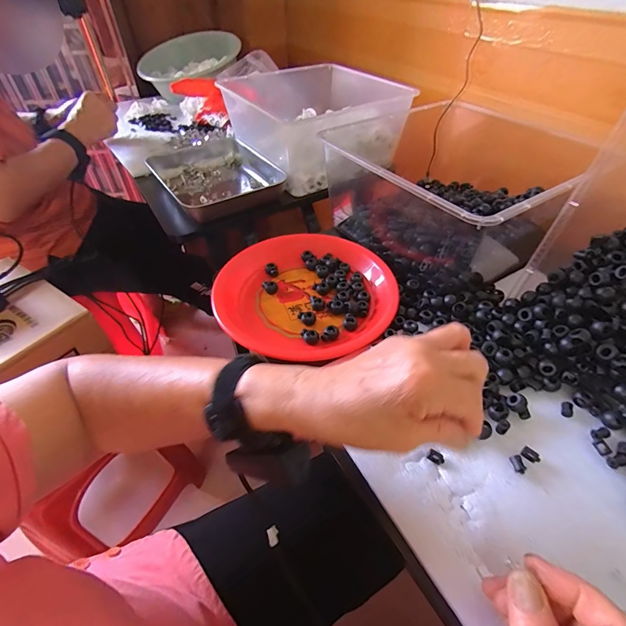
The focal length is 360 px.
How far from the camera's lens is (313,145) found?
658 millimetres

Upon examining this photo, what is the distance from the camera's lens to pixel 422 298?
44.5 cm

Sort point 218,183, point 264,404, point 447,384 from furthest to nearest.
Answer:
1. point 218,183
2. point 264,404
3. point 447,384

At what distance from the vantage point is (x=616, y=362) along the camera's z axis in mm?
333

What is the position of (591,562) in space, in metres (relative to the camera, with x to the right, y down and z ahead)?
(0.203, 0.182, 0.260)

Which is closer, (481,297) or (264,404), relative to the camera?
(264,404)

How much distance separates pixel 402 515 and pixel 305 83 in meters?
0.886

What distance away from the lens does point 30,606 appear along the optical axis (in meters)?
0.200

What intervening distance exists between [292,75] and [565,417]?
83.2 centimetres

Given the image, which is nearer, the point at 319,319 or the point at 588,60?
the point at 319,319

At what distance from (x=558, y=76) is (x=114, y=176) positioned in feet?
4.310

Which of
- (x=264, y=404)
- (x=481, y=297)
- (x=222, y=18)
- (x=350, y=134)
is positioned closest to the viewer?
(x=264, y=404)

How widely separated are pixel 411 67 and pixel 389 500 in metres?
1.171

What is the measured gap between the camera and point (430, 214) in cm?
53.0

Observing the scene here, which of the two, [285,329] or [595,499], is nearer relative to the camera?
[595,499]

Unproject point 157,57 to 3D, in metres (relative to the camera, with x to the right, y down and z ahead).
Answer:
(-0.477, -0.782, 1.086)

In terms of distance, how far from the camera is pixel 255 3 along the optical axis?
1119 mm

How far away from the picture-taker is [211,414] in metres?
0.261

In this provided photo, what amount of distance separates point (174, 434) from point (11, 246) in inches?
27.25

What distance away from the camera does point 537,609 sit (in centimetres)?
19.4

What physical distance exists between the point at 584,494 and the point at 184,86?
1.065 metres

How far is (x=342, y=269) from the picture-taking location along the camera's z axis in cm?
49.8

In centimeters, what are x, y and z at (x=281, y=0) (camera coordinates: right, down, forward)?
(-10.4, -102.9, 117.1)
